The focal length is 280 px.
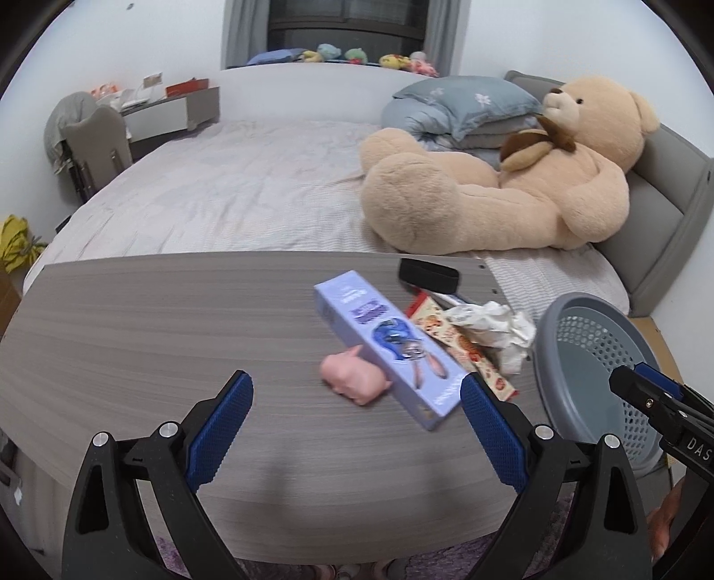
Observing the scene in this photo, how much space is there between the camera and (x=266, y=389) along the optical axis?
19.8cm

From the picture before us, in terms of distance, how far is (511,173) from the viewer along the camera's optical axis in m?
0.67

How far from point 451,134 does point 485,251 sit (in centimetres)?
68.6

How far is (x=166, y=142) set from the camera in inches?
40.73

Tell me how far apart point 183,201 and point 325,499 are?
28.70 inches

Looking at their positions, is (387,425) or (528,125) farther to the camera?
(528,125)

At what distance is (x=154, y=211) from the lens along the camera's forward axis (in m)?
0.54

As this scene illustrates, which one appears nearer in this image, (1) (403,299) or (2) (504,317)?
(2) (504,317)

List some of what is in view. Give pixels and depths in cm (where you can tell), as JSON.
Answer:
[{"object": "lilac carton", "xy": [386, 353], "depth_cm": 19.7}, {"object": "big tan teddy bear", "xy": [513, 178], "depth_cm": 66.3}, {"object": "black band", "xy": [427, 273]}, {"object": "snack packet", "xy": [464, 342], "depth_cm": 21.4}, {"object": "grey wood-grain table", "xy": [156, 320], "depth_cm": 22.5}, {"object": "pink squishy toy", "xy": [351, 379], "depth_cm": 18.4}]

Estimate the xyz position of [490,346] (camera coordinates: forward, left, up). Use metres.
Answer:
(0.204, -0.109, -0.039)

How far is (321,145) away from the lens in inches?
38.29

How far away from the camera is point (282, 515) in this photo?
0.436 feet

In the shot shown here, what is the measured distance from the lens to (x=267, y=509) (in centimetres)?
13.4

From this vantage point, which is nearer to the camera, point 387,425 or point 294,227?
point 387,425

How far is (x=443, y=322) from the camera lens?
231mm

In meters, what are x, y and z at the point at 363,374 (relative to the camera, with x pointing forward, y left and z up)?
(0.186, -0.004, -0.053)

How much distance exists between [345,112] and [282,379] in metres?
1.69

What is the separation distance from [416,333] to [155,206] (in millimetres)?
740
